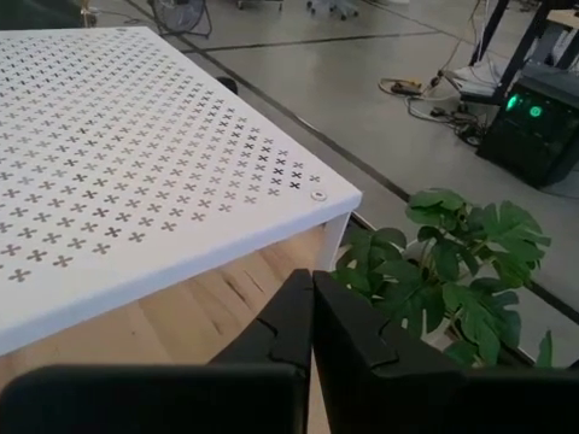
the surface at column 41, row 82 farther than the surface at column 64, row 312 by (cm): 13
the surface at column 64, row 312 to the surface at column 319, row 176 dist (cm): 15
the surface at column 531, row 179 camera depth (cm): 216
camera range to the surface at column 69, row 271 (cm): 15
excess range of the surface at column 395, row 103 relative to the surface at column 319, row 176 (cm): 275
